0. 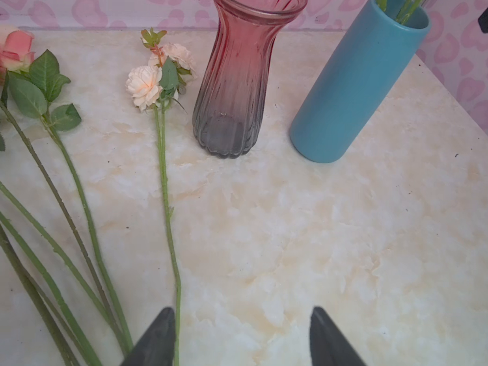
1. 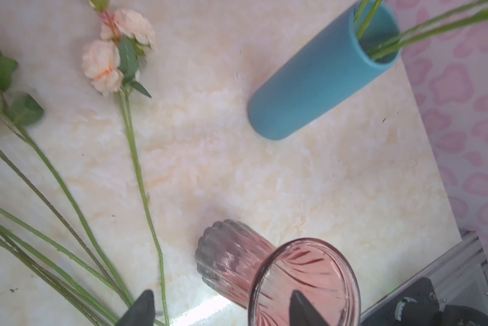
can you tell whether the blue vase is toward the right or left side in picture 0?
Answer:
Right
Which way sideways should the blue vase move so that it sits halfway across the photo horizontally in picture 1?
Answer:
Left
